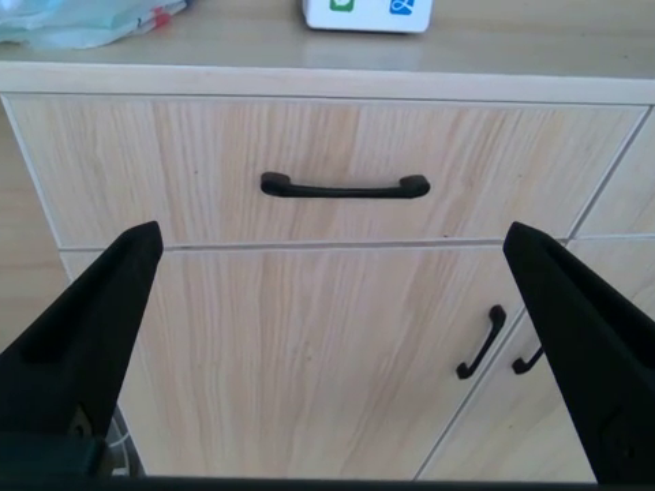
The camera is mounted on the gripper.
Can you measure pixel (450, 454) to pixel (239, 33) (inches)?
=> Roughly 28 in.
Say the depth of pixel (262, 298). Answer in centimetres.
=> The depth is 44 cm.
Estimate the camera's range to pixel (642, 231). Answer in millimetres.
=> About 448 mm.
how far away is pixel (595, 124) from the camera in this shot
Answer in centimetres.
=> 36 cm or so.
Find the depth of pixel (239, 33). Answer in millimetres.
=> 334 mm or so.
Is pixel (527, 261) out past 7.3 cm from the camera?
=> Yes.
